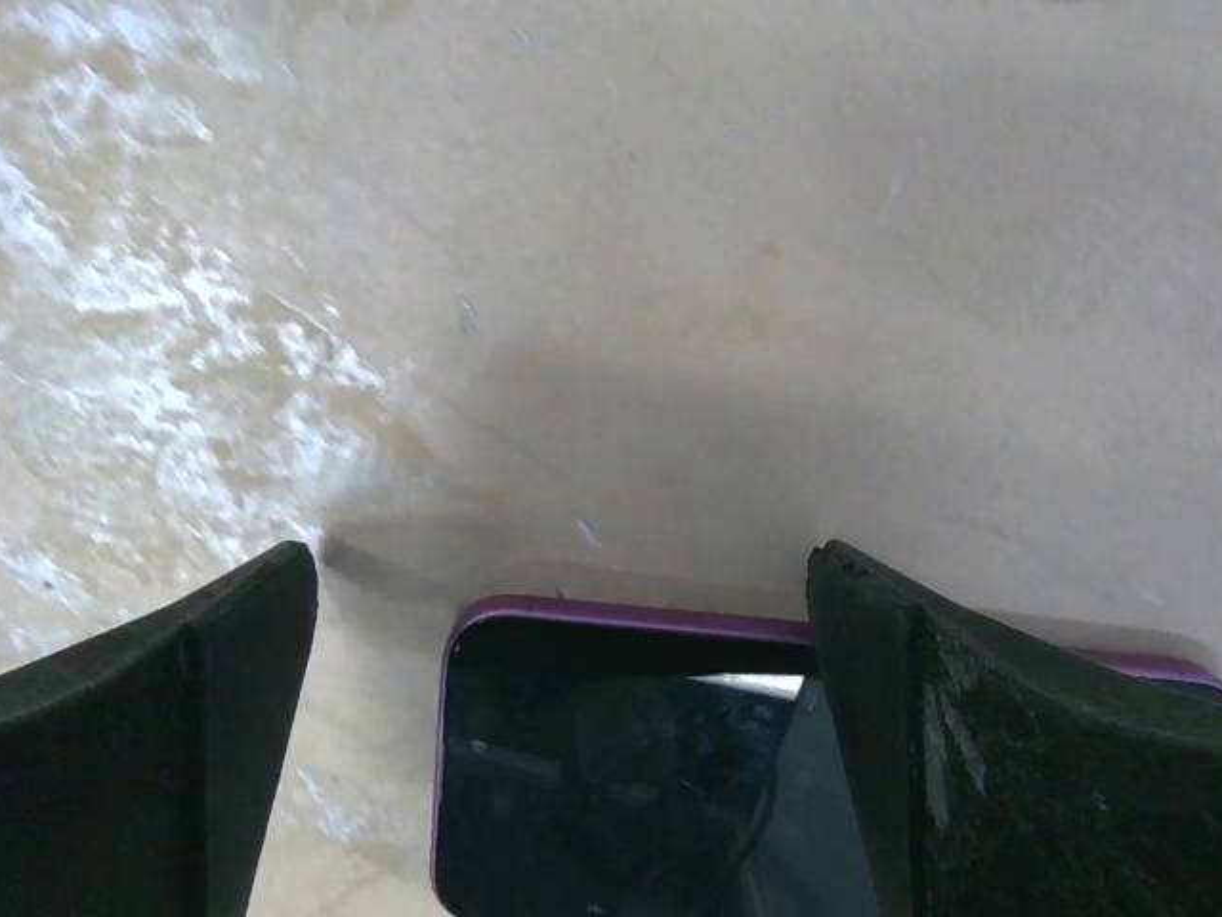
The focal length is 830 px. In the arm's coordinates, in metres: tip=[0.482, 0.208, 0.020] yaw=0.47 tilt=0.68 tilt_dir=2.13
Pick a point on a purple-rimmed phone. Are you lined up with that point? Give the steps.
Purple-rimmed phone: at (606, 765)
Spot straight below the gripper: (564, 548)
Error right in the image: about 0.008 m
Error up in the image: about -0.041 m
Image right, in the arm's axes = (cos(yaw), sin(yaw)) = (cos(0.47), sin(0.47)) = (0.892, 0.453)
Image up, in the arm's axes = (-sin(yaw), cos(yaw)) = (-0.453, 0.892)
Move = error right * image right + error up * image up = 0.008 * (0.892, 0.453) + (-0.041) * (-0.453, 0.892) = (0.026, -0.033) m
New position = tip + move = (0.482, 0.208) + (0.026, -0.033) = (0.508, 0.175) m
Length of the move = sqrt(0.026^2 + (-0.033)^2) = 0.042 m
Lined up (within 0.02 m)? 0.042 >= 0.02, so no
